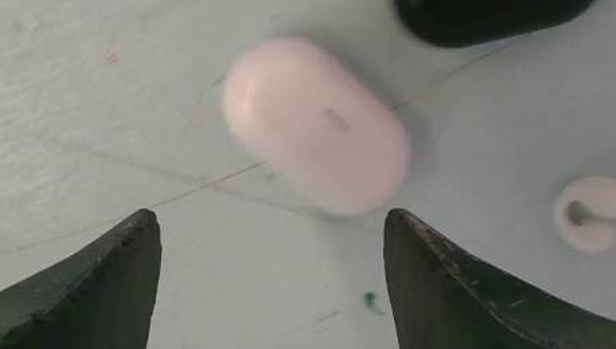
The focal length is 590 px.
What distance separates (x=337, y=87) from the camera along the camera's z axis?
0.594 ft

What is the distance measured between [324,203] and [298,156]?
2.2 centimetres

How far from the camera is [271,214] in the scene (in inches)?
8.46

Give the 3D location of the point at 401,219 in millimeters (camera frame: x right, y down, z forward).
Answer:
(21, 10, 135)

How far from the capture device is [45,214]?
21.0 cm

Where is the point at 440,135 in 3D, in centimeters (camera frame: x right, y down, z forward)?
(4.6, -1.4, 20.9)

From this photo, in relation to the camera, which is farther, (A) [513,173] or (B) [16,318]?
(A) [513,173]

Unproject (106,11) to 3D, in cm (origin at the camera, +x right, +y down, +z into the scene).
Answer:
(-6.7, -5.4, 18.8)

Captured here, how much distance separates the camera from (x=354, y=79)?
188 mm

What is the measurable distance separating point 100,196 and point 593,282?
0.189 metres

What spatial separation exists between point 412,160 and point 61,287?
0.143 m

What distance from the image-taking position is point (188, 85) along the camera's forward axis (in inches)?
7.79

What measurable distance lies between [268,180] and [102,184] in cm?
6.0

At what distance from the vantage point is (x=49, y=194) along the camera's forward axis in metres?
0.207

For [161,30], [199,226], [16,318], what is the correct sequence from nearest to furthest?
[16,318] → [161,30] → [199,226]

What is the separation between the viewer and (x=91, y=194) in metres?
0.208

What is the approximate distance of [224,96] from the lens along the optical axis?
186 millimetres

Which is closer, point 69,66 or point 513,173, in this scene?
point 69,66

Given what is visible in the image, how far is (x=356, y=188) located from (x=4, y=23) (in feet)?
0.427

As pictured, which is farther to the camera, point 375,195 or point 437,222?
point 437,222

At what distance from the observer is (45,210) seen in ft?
0.687

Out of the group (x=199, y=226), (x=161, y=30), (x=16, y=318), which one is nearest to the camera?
(x=16, y=318)

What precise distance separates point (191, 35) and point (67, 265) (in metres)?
0.110
